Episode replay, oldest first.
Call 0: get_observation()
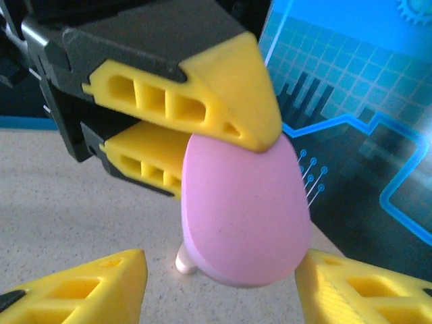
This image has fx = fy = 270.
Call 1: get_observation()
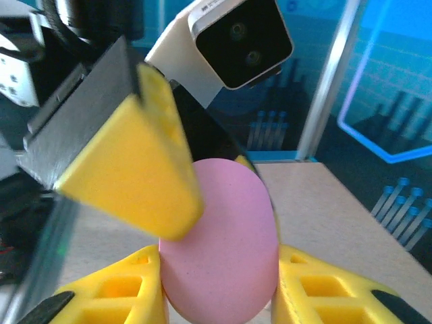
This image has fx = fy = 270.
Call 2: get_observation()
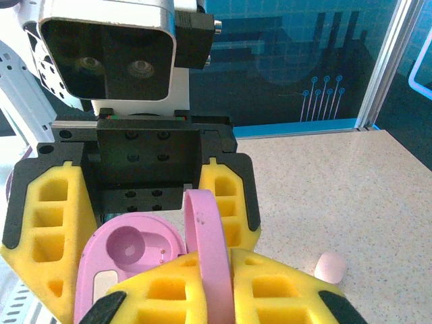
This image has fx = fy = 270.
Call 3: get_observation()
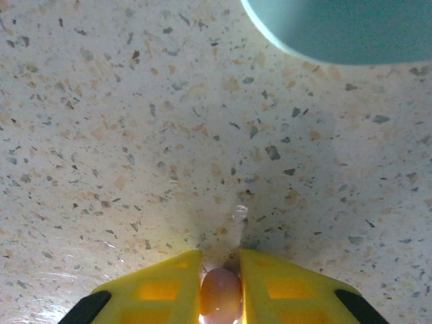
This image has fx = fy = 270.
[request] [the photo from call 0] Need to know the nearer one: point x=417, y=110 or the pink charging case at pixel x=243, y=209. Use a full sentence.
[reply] Comparing point x=417, y=110 and the pink charging case at pixel x=243, y=209, the smaller distance from the camera belongs to the pink charging case at pixel x=243, y=209.
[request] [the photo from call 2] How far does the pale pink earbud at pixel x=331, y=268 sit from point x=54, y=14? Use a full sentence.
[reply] Between point x=54, y=14 and the pale pink earbud at pixel x=331, y=268, the distance is 0.464 m.
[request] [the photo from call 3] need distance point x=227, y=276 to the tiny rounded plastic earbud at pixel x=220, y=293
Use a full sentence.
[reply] Taking depth into account, point x=227, y=276 and the tiny rounded plastic earbud at pixel x=220, y=293 are 0.006 m apart.
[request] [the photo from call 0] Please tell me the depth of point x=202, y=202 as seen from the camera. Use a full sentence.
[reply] The depth of point x=202, y=202 is 0.074 m.
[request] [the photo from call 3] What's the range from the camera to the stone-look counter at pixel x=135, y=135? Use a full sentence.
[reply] The depth of the stone-look counter at pixel x=135, y=135 is 0.078 m.
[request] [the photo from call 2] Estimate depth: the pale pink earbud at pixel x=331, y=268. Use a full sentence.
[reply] From where the picture was taken, the pale pink earbud at pixel x=331, y=268 is about 0.420 m away.
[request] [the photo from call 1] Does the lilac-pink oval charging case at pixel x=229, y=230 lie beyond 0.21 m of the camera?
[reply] No.
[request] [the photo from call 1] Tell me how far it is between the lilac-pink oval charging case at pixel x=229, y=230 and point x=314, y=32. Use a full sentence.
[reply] The distance separating the lilac-pink oval charging case at pixel x=229, y=230 and point x=314, y=32 is roughly 0.790 m.
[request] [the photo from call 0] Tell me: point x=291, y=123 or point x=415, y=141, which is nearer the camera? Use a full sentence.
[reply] Depth-wise, of point x=291, y=123 and point x=415, y=141, the nearer is point x=415, y=141.
